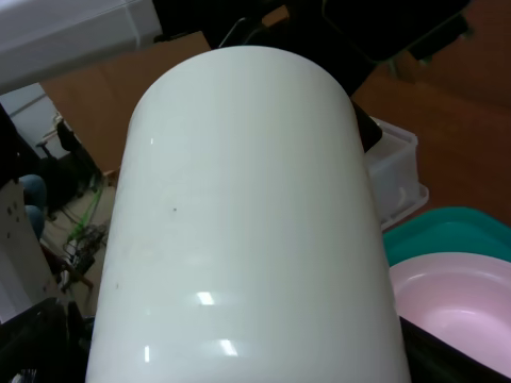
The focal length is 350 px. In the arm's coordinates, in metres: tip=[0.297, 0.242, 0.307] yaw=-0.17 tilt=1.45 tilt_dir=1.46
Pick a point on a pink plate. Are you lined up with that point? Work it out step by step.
Pink plate: at (470, 297)
Spot straight below the gripper: (206, 316)
Gap right in the image ≈ 0.165 m
Gap up in the image ≈ 0.187 m
Image right, in the arm's axes = (cos(yaw), sin(yaw)) = (cos(-0.17), sin(-0.17)) = (0.986, -0.169)
Image up, in the arm's axes = (-sin(yaw), cos(yaw)) = (0.169, 0.986)
Move = gap right × image right + gap up × image up = 0.165 × (0.986, -0.169) + 0.187 × (0.169, 0.986) = (0.194, 0.156) m
Goal = tip + move = (0.297, 0.242) + (0.194, 0.156) = (0.491, 0.398) m
Length of the move = √(0.194² + 0.156²) = 0.249 m
Lined up (within 0.02 m)? 0.249 ≥ 0.02, so no
